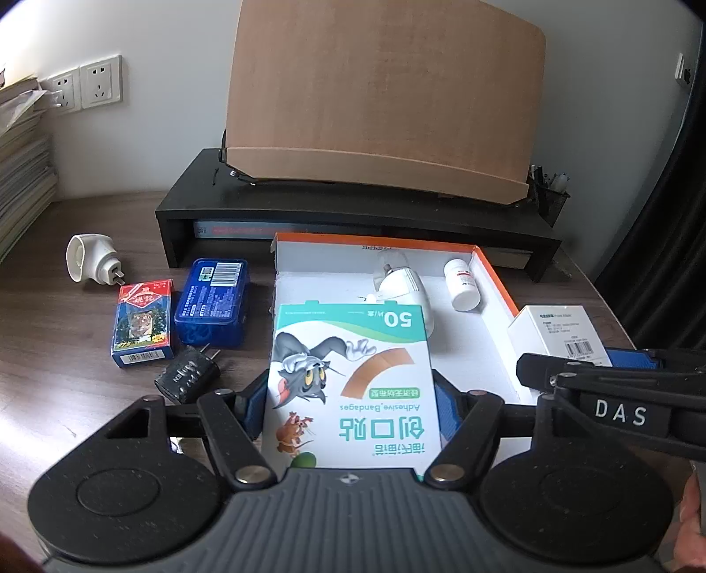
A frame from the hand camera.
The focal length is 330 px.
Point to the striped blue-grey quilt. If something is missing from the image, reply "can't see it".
can't see it
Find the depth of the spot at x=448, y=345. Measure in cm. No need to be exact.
31
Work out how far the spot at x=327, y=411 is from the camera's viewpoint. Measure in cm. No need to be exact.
12
